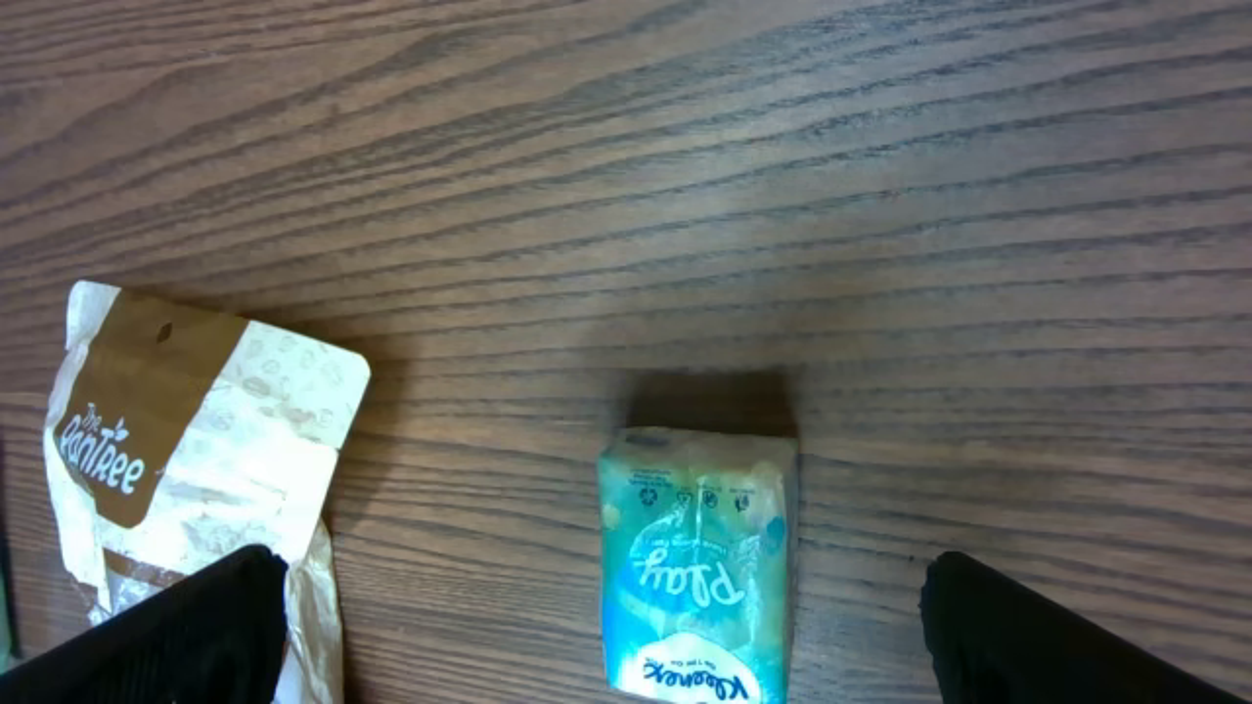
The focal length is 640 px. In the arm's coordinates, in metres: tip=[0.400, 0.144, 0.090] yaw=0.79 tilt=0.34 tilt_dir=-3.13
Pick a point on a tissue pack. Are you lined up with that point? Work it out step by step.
Tissue pack: pixel (703, 570)
Spot straight below the gripper: (691, 429)
Gap right in the picture ≈ 0.006 m
Gap up in the picture ≈ -0.028 m
Picture right, in the arm's axes = (cos(yaw), sin(yaw)) = (cos(0.79), sin(0.79)) = (0.704, 0.710)
Picture up, in the arm's axes = (-sin(yaw), cos(yaw)) = (-0.710, 0.704)
Move = gap right × picture right + gap up × picture up = 0.006 × (0.704, 0.710) + (-0.028) × (-0.710, 0.704) = (0.024, -0.015) m
Target = tip + move = (0.400, 0.144) + (0.024, -0.015) = (0.424, 0.129) m
Length of the move = √(0.024² + (-0.015)²) = 0.028 m
Lined up (within 0.02 m)? 0.028 ≥ 0.02, so no
